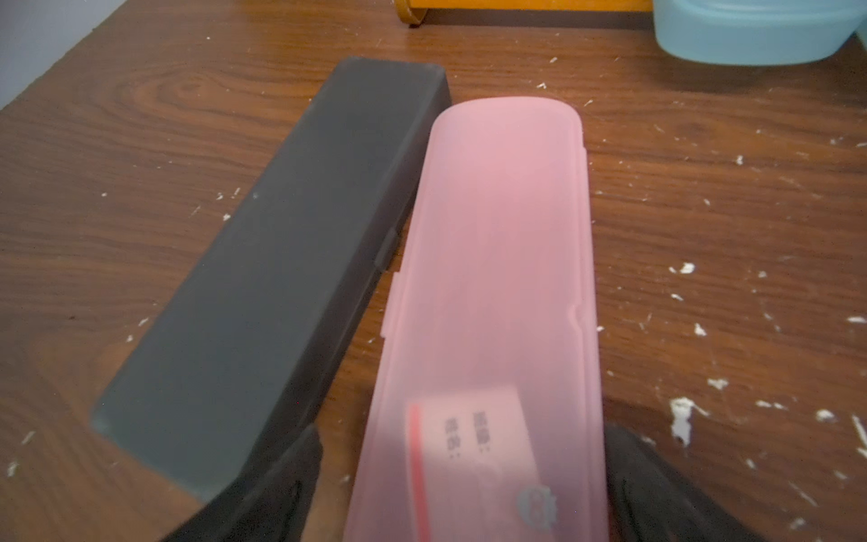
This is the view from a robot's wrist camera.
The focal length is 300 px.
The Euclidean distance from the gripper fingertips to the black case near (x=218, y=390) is 9 centimetres.
